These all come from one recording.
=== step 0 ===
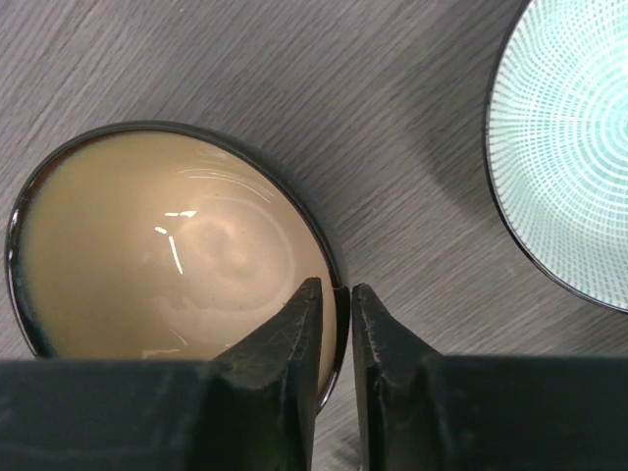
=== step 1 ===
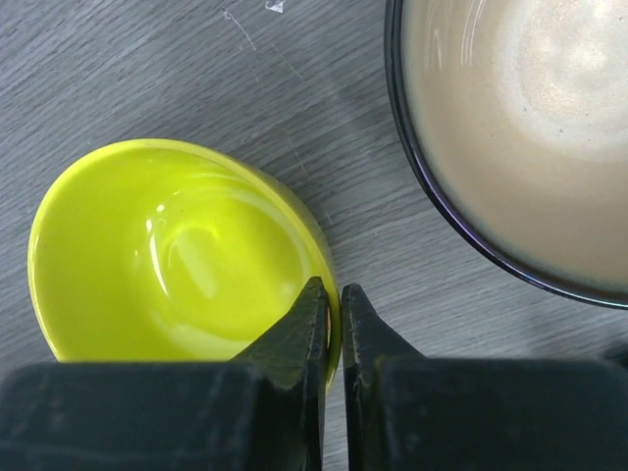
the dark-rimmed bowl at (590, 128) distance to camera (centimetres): 13.6
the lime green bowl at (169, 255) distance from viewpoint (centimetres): 18.2
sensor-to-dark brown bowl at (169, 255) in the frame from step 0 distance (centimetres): 18.5
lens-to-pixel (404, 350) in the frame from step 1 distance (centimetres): 8.6
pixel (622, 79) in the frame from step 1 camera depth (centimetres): 13.0
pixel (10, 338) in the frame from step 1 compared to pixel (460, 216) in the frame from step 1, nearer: pixel (460, 216) in the frame from step 1
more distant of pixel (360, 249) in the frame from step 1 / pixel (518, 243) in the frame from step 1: pixel (360, 249) in the frame from step 1
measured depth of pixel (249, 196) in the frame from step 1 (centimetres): 16.7
